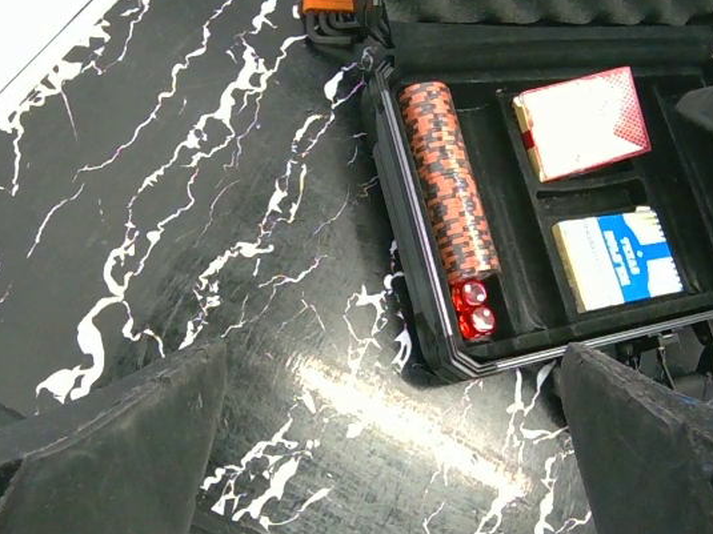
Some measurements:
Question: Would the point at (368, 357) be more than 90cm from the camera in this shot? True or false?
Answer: false

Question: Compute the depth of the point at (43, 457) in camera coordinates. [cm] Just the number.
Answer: 7.7

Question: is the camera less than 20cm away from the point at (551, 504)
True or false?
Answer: false

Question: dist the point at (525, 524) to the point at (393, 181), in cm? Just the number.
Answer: 23.8

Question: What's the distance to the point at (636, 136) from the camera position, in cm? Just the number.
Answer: 41.9

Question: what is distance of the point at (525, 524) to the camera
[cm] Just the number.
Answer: 35.8

